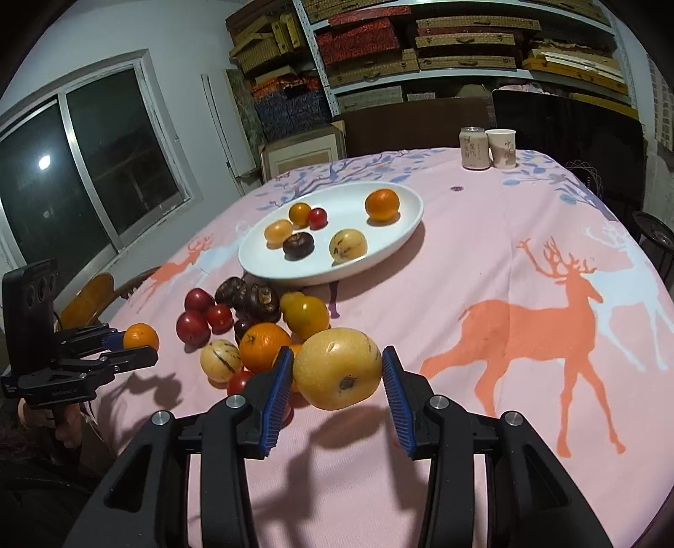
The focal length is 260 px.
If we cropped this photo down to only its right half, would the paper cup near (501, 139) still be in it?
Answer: Yes.
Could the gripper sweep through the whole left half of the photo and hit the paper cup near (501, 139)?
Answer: No.
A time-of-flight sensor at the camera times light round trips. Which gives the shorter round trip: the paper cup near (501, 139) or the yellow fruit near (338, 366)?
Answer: The yellow fruit.
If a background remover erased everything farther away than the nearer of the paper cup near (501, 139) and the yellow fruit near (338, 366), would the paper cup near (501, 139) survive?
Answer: No.
